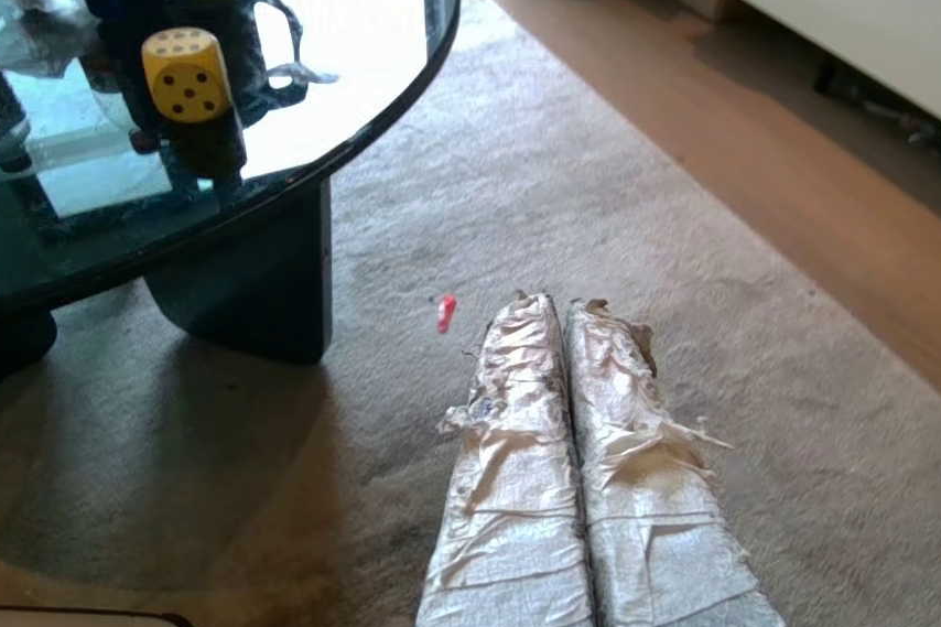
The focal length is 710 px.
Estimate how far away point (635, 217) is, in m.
1.144
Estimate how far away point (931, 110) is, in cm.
117.0
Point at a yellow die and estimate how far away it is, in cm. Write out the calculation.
Position in the image: (185, 74)
Edge pixels: (175, 28), (196, 121)
Apparent size = √((196 - 175)² + (121 - 28)²) = 95 px
Actual size ≈ 6.5 cm
Depth = focal length × actual size / apparent size = 710 × 6.5 / 95 = 48.6 cm
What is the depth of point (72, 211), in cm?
45.7
